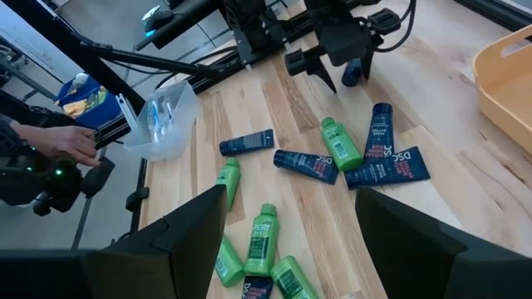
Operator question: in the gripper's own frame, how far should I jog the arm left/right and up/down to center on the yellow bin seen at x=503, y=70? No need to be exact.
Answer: right: 29 cm, up: 3 cm
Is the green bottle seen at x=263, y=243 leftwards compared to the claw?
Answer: yes
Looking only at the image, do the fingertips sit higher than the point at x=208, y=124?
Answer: no
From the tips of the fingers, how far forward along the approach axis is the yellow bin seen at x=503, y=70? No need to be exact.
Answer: 27 cm
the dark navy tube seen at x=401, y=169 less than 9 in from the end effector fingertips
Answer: no
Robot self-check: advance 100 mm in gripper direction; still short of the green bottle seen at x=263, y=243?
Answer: yes
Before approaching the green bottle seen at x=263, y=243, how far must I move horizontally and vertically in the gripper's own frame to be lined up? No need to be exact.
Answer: left: 2 cm, down: 19 cm
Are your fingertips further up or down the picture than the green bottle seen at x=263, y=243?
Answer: up
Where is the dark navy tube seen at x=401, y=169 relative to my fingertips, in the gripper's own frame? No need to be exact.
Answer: right: 17 cm, down: 9 cm, forward: 23 cm
